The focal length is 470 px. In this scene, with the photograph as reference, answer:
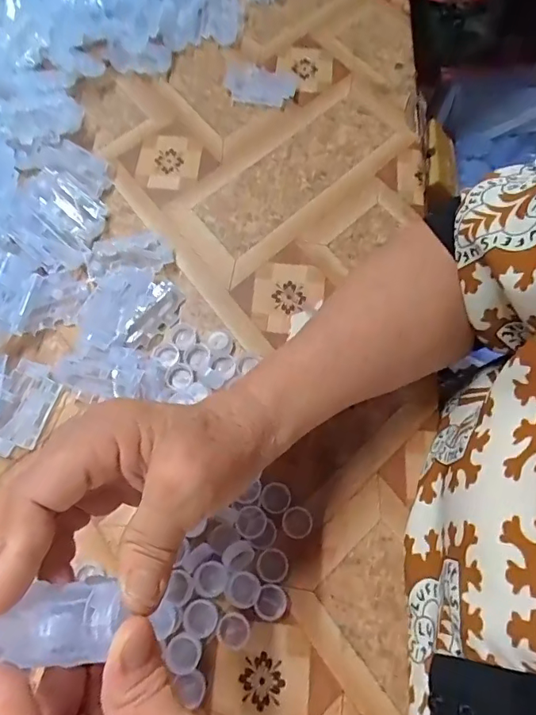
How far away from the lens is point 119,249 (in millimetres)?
392

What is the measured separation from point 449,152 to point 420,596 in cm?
42.8

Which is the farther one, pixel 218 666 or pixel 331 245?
pixel 331 245

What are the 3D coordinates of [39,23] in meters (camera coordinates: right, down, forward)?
(-0.225, -0.328, 0.466)

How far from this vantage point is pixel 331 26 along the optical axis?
1.689 ft

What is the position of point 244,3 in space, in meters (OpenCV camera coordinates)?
(-0.026, -0.398, 0.533)

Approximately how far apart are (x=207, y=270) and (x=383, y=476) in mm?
214

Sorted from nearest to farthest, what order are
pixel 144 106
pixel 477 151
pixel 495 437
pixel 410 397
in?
pixel 495 437
pixel 410 397
pixel 144 106
pixel 477 151

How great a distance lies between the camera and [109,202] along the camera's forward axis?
0.420 meters

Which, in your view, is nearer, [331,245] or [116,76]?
[331,245]

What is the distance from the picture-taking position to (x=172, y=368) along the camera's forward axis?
35.9 cm

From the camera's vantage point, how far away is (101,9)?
1.575 ft

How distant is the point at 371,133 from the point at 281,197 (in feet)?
0.380

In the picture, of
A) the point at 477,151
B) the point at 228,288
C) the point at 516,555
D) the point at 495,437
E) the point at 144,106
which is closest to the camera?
the point at 516,555

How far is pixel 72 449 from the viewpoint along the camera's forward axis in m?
0.196

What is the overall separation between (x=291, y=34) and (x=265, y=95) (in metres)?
0.116

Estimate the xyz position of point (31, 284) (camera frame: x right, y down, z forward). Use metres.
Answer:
(-0.182, -0.056, 0.365)

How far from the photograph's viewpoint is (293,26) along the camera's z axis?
1.703 ft

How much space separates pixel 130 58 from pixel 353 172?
0.260 meters

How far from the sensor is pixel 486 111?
0.914 m

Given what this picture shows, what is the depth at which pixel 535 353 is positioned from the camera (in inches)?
8.30

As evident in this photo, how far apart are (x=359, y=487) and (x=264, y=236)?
221 millimetres

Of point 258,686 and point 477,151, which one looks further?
point 477,151
